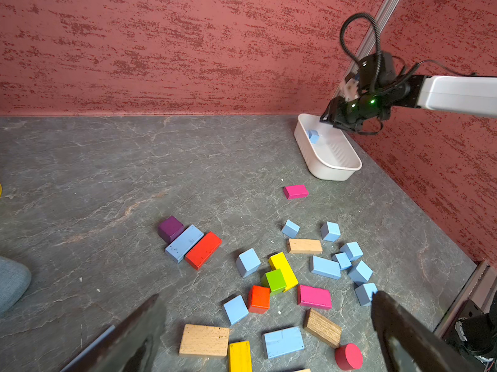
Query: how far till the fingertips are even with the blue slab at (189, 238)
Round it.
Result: 22 centimetres
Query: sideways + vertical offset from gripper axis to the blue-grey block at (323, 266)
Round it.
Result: right 11 centimetres, then down 24 centimetres
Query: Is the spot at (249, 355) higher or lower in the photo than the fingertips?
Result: lower
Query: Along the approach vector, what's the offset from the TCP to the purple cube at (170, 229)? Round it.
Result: 22 centimetres
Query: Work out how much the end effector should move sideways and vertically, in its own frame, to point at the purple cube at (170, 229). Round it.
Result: left 16 centimetres, then down 13 centimetres
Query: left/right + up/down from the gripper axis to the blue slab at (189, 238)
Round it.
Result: left 14 centimetres, then down 16 centimetres
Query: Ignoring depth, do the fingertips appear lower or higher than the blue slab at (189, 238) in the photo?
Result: lower
